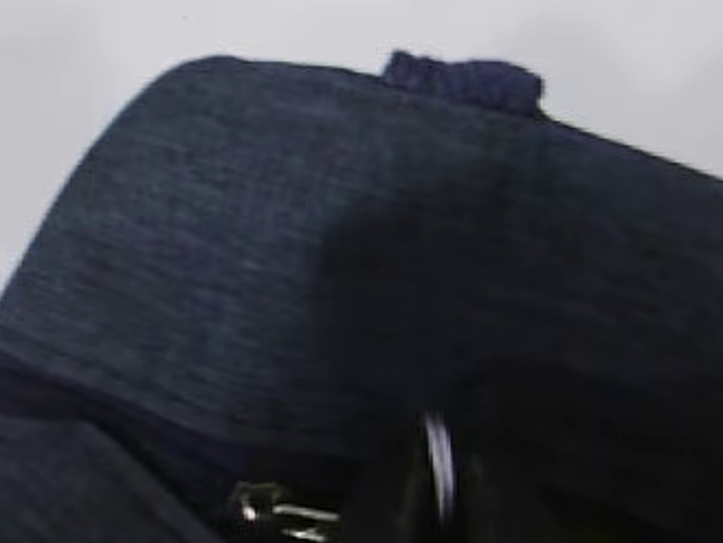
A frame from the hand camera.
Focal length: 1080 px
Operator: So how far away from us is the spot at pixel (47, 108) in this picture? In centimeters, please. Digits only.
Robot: 48.5
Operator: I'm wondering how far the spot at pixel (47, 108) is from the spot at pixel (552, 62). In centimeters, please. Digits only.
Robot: 22.6
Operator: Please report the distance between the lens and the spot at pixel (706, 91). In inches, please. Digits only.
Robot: 14.4
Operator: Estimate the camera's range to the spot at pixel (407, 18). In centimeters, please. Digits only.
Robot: 43.0
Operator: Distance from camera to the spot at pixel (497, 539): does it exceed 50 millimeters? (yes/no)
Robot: yes
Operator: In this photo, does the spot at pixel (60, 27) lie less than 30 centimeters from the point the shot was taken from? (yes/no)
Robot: no
